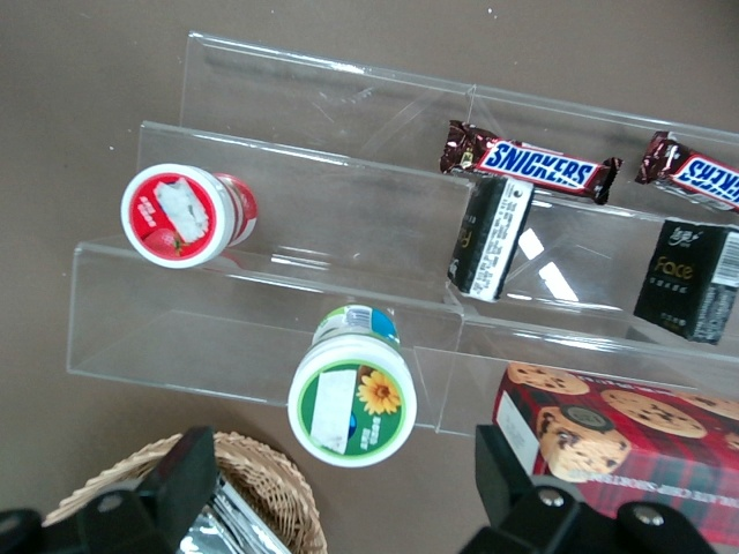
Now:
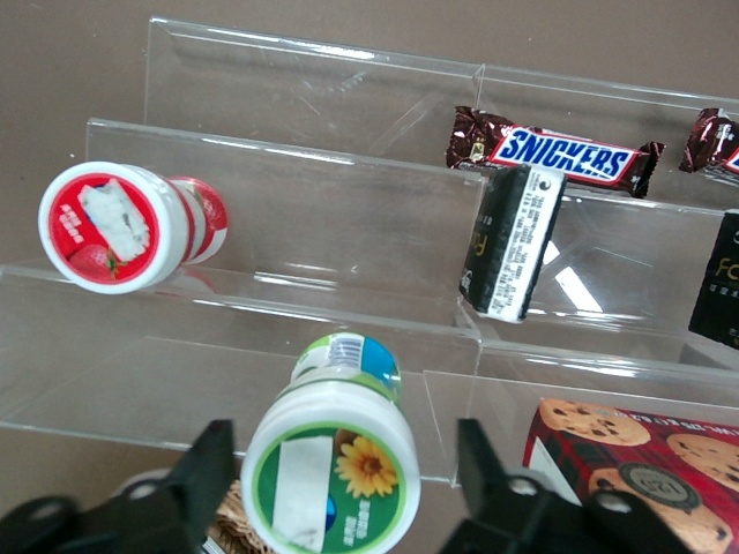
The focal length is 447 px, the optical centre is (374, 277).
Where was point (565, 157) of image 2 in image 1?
[540, 167]
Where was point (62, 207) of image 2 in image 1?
[141, 198]
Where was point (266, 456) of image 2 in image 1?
[308, 383]
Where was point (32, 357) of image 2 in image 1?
[100, 318]
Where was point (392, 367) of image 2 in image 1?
[393, 331]
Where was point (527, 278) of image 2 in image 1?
[501, 267]
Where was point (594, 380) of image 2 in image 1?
[552, 350]
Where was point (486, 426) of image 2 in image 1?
[465, 386]
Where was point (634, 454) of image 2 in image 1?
[574, 399]
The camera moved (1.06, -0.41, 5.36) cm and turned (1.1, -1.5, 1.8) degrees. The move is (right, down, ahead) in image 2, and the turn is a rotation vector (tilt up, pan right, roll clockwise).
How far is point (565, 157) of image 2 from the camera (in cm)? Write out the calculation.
Same point in image 1: (540, 167)
Lens distortion: small
Corrected for the turn = (540, 167) rotated by (-1.1, 1.5, -1.8) degrees = (549, 170)
Shift in x = 549 − 565 = -16 px
Pixels from centre = 549 − 374 = 175 px
Depth = (focal length × move right − pixels from centre × move ahead) / shift = (447 × 1.06 − 175 × 5.36) / (-16) = (473.82 − 938) / (-16) = -464.18 / (-16) = 29.0 cm
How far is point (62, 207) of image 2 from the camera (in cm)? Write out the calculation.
Same point in image 1: (141, 198)
Lens distortion: small
Corrected for the turn = (141, 198) rotated by (-1.1, 1.5, -1.8) degrees = (154, 215)
Shift in x = 154 − 62 = 92 px
Pixels from centre = 154 − 374 = -220 px
Depth = (focal length × move right − pixels from centre × move ahead) / shift = (447 × 1.06 − (-220) × 5.36) / 92 = (473.82 − (-1179.2)) / 92 = 1653.02 / 92 = 18.0 cm
